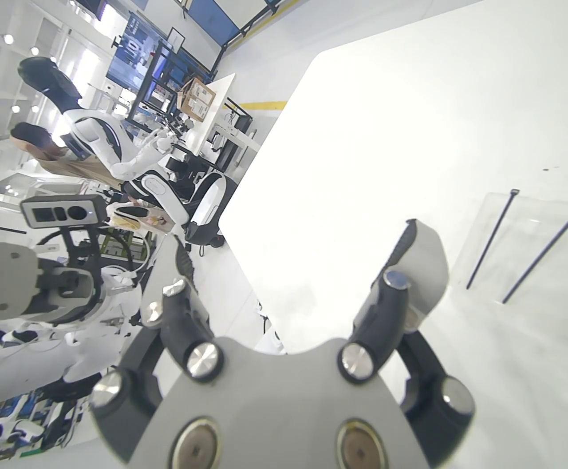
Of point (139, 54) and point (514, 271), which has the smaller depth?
Point (514, 271).
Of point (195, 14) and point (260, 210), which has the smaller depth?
Point (260, 210).
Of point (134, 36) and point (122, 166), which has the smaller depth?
Point (122, 166).
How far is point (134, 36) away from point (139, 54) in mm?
229 mm.
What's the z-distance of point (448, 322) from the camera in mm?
201 mm.
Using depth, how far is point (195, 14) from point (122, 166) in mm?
3806 mm.
